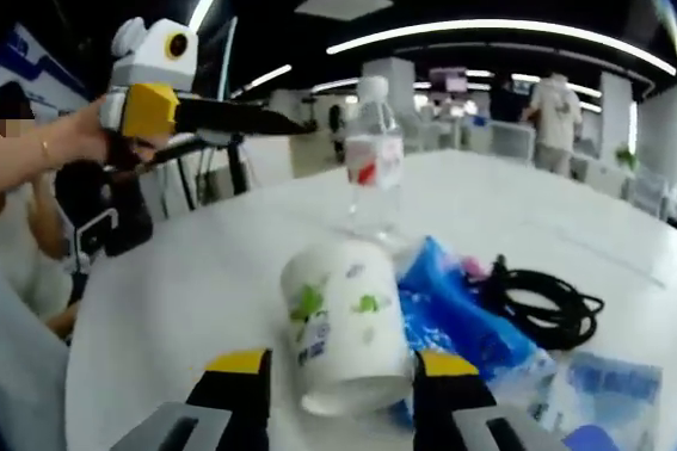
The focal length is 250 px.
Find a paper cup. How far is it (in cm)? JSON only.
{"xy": [354, 360], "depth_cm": 9.0}
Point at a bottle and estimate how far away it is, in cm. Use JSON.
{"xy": [375, 135], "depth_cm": 22.8}
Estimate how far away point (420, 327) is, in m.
0.157
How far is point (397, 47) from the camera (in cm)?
401.9
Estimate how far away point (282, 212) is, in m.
0.381
